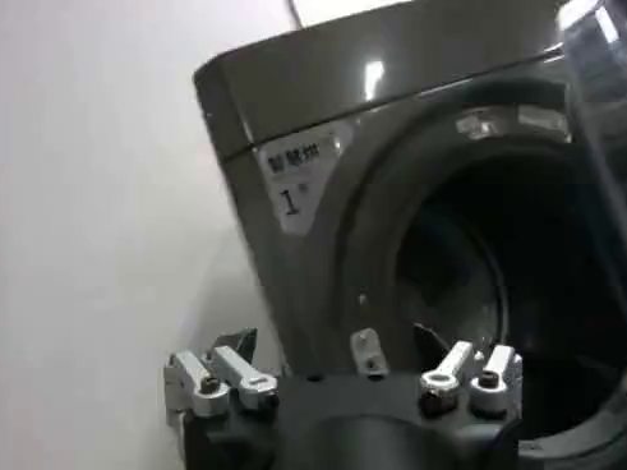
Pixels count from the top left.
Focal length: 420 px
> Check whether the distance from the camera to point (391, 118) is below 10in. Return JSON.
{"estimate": false}
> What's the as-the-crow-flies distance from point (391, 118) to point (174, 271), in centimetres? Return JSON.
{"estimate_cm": 84.6}
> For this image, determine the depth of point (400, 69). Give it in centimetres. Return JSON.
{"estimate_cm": 57.1}
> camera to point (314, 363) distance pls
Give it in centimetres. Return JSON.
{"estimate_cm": 52.0}
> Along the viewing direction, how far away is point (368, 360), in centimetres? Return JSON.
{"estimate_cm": 52.1}
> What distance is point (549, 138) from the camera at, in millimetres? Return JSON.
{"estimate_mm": 608}
